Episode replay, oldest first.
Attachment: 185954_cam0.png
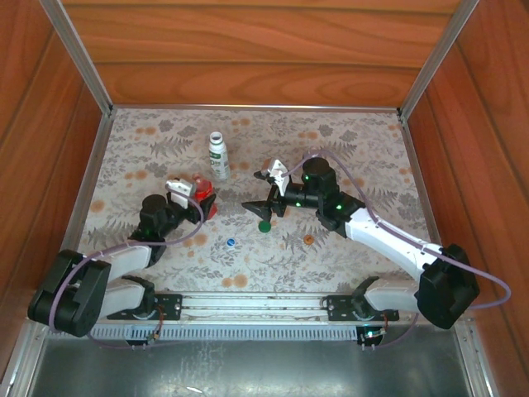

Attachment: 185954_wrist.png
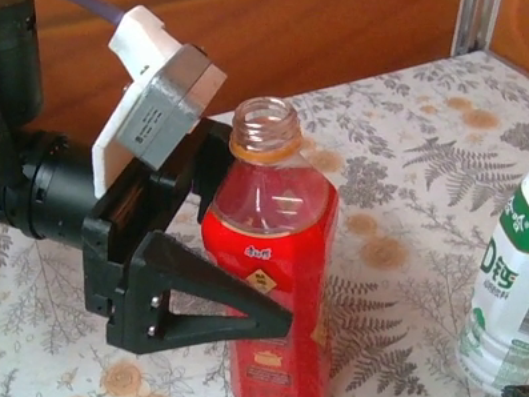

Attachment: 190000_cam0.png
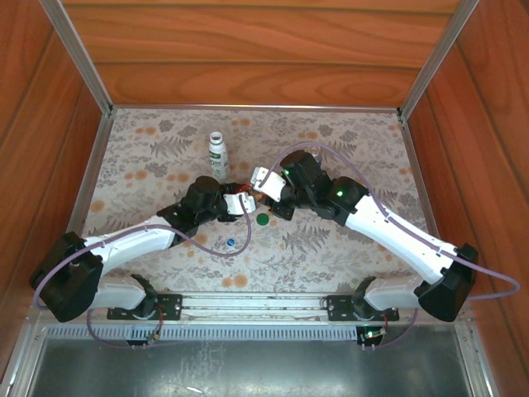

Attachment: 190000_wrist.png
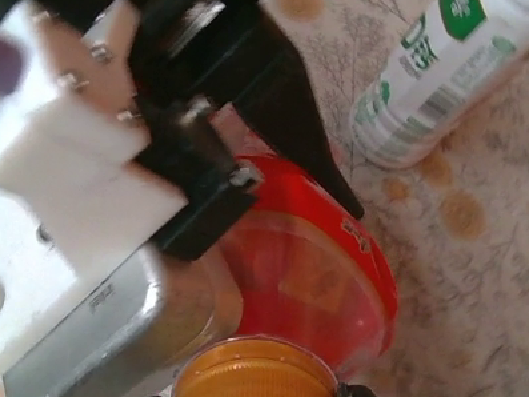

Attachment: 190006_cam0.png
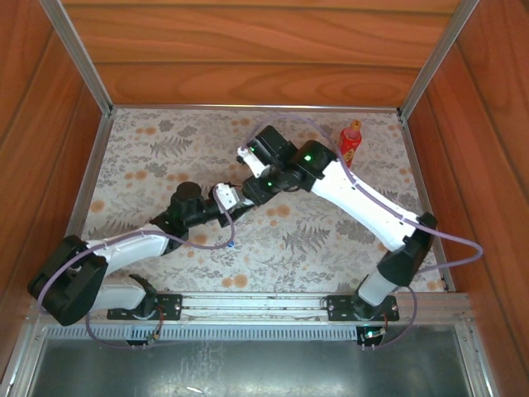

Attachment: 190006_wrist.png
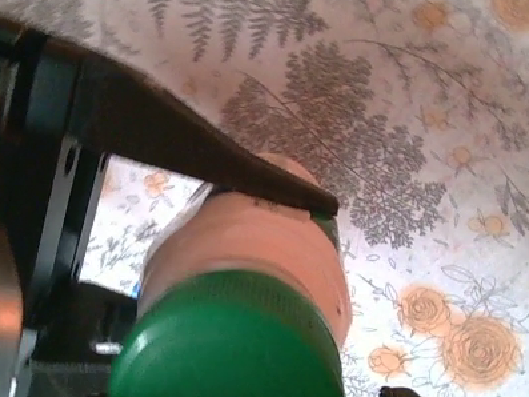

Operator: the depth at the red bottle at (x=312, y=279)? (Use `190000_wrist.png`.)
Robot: ~4.6 inches
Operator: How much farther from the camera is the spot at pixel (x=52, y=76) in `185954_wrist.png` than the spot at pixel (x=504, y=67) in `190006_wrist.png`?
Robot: 11.2 inches
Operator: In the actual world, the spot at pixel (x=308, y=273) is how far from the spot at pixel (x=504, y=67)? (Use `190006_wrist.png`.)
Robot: ~11.2 inches
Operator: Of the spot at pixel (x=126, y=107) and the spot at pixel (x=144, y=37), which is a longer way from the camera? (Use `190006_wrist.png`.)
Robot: the spot at pixel (x=144, y=37)
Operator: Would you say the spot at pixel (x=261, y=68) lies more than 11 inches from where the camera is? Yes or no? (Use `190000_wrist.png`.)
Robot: no
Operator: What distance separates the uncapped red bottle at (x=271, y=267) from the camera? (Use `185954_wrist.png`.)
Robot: ~9.3 inches
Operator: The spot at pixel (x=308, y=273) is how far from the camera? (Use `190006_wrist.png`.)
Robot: ~4.2 inches
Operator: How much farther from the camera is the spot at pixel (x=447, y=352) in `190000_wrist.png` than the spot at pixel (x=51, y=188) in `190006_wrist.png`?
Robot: 9.1 inches
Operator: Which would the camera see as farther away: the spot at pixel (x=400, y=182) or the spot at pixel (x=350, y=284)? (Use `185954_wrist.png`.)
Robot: the spot at pixel (x=400, y=182)
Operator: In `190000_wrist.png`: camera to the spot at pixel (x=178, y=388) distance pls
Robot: ~3.5 inches
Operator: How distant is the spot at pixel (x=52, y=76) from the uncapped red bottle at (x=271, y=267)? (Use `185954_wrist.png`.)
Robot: ~19.5 inches
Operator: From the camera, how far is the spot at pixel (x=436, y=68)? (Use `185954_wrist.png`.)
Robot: ~28.2 inches
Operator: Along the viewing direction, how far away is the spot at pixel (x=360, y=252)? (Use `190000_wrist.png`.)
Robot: ~4.9 inches
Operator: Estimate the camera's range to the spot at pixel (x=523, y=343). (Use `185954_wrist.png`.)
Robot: ~11.8 inches
